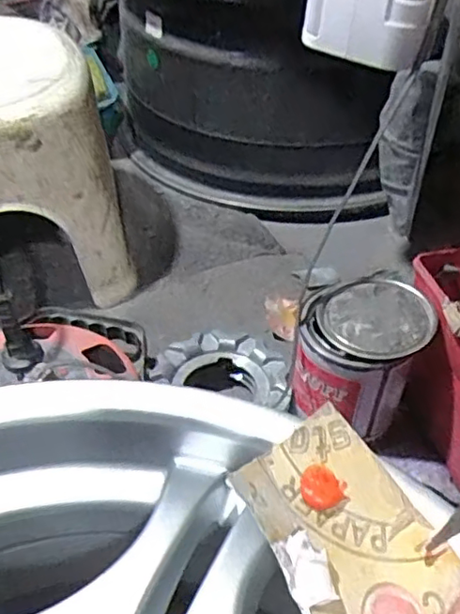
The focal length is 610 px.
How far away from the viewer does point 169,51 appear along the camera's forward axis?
809 mm

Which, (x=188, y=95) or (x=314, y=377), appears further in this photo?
(x=188, y=95)

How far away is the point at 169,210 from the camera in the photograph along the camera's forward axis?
86.5cm

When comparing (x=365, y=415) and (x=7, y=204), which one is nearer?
(x=365, y=415)

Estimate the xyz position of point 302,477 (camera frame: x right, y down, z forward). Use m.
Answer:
(0.026, 0.061, 0.212)

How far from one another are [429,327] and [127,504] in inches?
11.72

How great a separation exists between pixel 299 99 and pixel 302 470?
2.136 ft

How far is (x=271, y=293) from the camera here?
2.460 ft

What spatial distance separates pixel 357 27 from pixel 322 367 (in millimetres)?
255

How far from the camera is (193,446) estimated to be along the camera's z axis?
325 mm

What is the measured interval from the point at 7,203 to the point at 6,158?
43 millimetres

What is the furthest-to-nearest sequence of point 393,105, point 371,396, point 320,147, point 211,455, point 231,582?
point 320,147 > point 393,105 > point 371,396 > point 211,455 > point 231,582

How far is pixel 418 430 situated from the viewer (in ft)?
1.978

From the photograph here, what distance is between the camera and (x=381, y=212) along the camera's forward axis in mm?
882

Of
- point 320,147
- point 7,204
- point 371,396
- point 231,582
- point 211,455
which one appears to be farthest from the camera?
point 320,147

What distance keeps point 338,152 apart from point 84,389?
582mm

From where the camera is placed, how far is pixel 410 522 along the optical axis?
8.02 inches

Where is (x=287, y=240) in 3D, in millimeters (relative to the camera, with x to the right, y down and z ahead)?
(78, -84, 840)

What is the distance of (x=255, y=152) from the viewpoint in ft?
2.744

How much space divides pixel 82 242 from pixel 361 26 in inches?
13.42

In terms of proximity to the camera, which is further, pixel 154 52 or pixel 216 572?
pixel 154 52

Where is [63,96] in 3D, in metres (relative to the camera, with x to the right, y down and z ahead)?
(-0.156, -0.194, 0.613)

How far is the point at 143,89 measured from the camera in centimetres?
88.1
